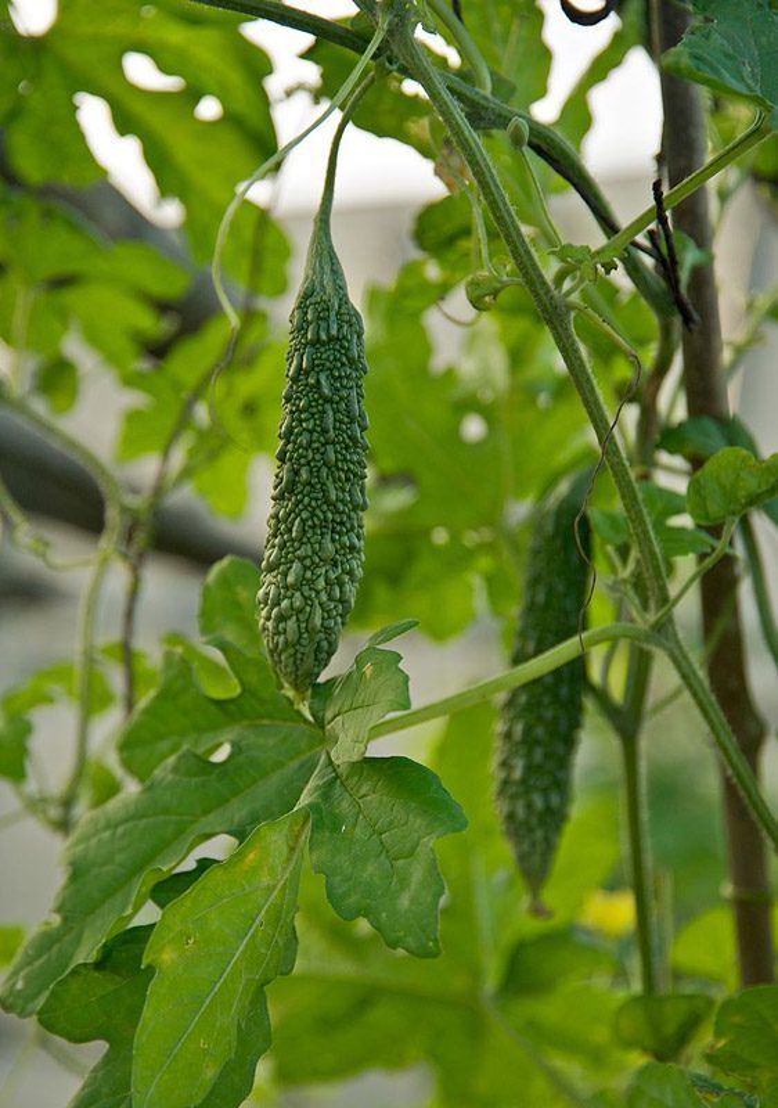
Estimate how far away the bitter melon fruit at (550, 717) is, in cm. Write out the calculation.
Opposite edges: (591, 469), (528, 895)
Real span ≈ 14.8 cm
Span in pixels = √((591 − 528)² + (895 − 469)²) = 431 px
Focal length ≈ 3080 px
Depth = focal length × real span ÷ span in pixels = 3080 × 14.8 ÷ 431 = 105.8 cm
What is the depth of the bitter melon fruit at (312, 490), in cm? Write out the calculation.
Opposite edges: (330, 232), (280, 677)
Real span ≈ 12.8 cm
Span in pixels = √((330 − 280)² + (677 − 232)²) = 448 px
Depth = focal length × real span ÷ span in pixels = 3080 × 12.8 ÷ 448 = 88.0 cm
